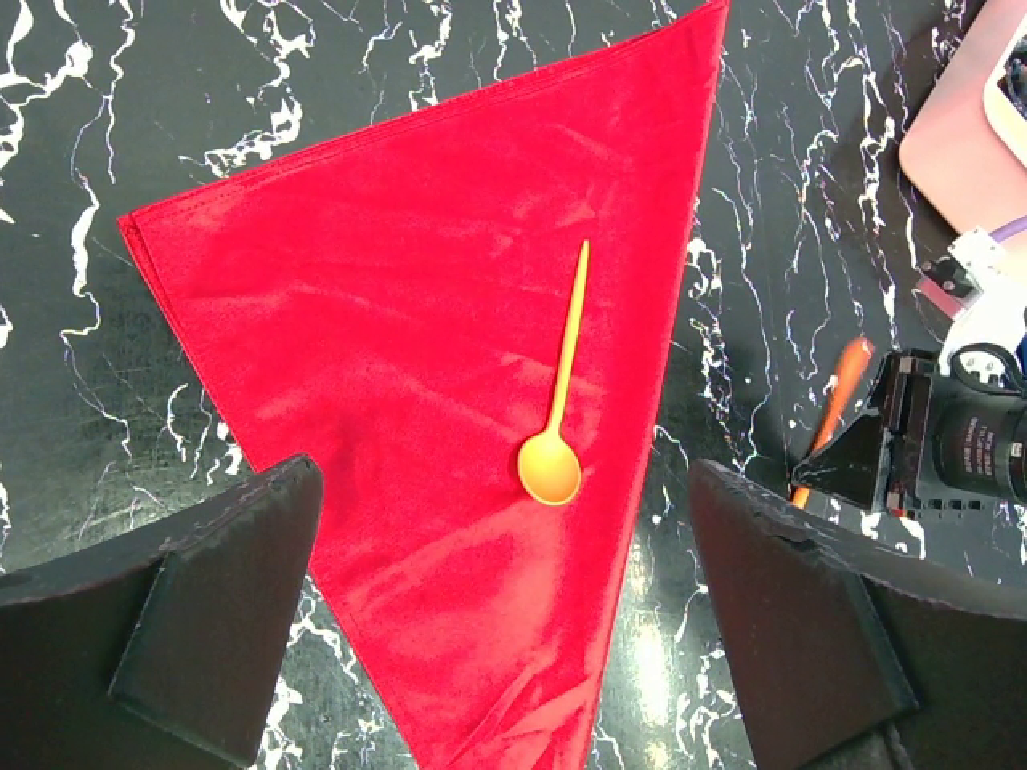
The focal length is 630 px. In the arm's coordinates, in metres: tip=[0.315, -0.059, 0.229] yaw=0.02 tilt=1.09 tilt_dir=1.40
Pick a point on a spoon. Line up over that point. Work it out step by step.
Spoon: pixel (548, 464)
Spot straight below the gripper: (376, 492)
Error right in the picture ~ 0.100 m
Error up in the picture ~ 0.020 m
Picture right, in the arm's axes = (cos(yaw), sin(yaw)) = (cos(0.02), sin(0.02)) = (1.000, 0.020)
Picture up, in the arm's axes = (-sin(yaw), cos(yaw)) = (-0.020, 1.000)
Move = error right * picture right + error up * picture up = 0.100 * (1.000, 0.020) + 0.020 * (-0.020, 1.000) = (0.100, 0.022) m
New position = tip + move = (0.315, -0.059) + (0.100, 0.022) = (0.415, -0.037) m
Length of the move = sqrt(0.100**2 + 0.022**2) = 0.102 m
Lined up to begin with (within 0.02 m)? 0.102 >= 0.02, so no
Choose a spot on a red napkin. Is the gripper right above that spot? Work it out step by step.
Red napkin: pixel (361, 292)
Spot straight below the gripper: (376, 492)
Error right in the picture ~ -0.015 m
Error up in the picture ~ 0.114 m
Picture right, in the arm's axes = (cos(yaw), sin(yaw)) = (cos(0.02), sin(0.02)) = (1.000, 0.020)
Picture up, in the arm's axes = (-sin(yaw), cos(yaw)) = (-0.020, 1.000)
Move = error right * picture right + error up * picture up = -0.015 * (1.000, 0.020) + 0.114 * (-0.020, 1.000) = (-0.017, 0.114) m
New position = tip + move = (0.315, -0.059) + (-0.017, 0.114) = (0.298, 0.055) m
Length of the move = sqrt((-0.017)**2 + 0.114**2) = 0.115 m
Lined up (within 0.02 m)? 0.115 >= 0.02, so no
